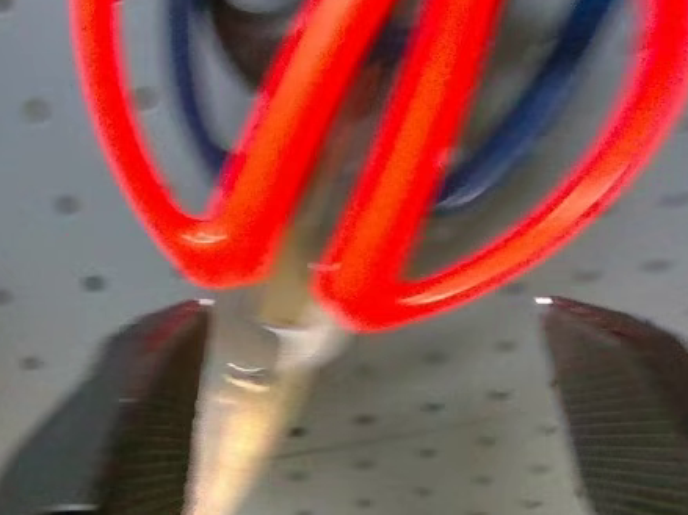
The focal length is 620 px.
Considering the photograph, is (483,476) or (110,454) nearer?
(110,454)

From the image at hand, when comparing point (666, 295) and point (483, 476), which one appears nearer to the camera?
point (666, 295)

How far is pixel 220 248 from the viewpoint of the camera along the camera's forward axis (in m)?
0.094

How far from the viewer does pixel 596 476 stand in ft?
0.290

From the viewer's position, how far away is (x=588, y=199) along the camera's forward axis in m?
0.101

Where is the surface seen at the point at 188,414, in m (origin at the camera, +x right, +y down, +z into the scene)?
(-0.023, 0.023, 0.088)

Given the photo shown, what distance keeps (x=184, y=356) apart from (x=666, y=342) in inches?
2.54

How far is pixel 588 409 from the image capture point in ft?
0.298

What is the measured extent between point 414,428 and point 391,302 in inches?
5.63

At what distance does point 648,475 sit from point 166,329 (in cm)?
6.4

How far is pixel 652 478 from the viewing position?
0.073 meters

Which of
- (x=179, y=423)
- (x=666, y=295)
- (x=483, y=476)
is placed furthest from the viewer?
(x=483, y=476)

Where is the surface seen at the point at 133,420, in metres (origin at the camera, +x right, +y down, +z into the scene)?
(-0.023, 0.018, 0.067)

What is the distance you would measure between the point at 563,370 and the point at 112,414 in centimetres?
6.9

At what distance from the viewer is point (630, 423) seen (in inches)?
3.05

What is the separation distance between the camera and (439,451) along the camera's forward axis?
235 millimetres

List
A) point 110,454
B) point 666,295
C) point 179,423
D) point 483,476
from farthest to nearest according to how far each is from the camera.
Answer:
point 483,476
point 666,295
point 179,423
point 110,454

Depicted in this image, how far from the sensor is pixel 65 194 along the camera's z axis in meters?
0.162

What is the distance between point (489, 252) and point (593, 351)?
0.024 m

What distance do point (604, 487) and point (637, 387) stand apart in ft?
0.061

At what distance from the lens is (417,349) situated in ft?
0.650

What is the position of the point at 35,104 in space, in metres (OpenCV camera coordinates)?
(-0.076, -0.038, 0.148)

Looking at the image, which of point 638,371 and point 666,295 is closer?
point 638,371
